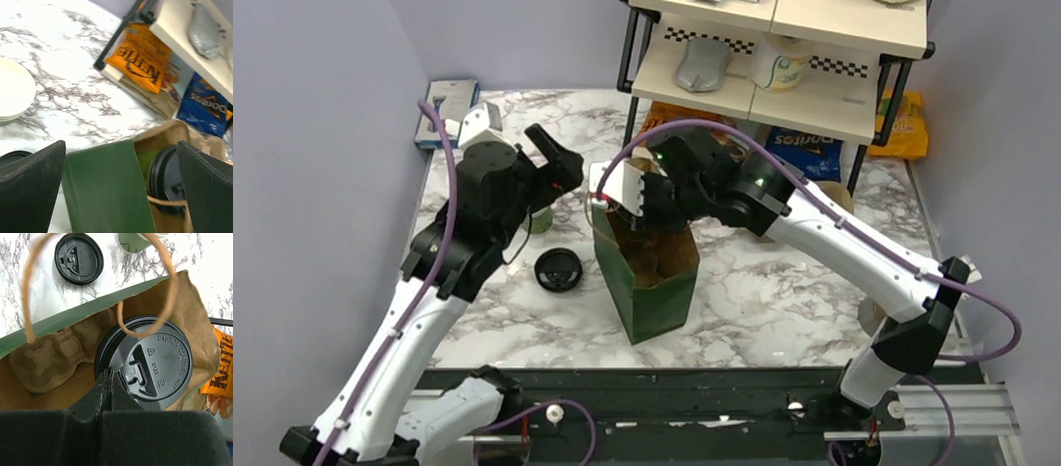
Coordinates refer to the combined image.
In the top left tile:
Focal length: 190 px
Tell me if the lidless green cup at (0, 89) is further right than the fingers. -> no
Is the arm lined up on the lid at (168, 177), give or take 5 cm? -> no
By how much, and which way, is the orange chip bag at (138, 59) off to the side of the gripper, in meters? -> right 0.031 m
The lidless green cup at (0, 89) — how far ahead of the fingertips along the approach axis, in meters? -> 0.125 m
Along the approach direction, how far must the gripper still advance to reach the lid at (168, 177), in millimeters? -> 13 mm
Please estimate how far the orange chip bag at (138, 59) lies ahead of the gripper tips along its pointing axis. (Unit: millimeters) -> 388 mm
